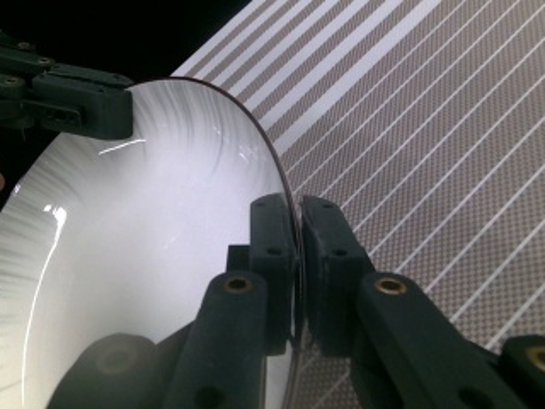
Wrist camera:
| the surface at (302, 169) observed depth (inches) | 7.6 |
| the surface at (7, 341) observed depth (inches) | 6.6 |
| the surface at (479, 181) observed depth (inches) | 6.1 |
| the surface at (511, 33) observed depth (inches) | 7.3 |
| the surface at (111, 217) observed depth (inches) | 7.3 |
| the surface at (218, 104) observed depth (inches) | 5.8 |
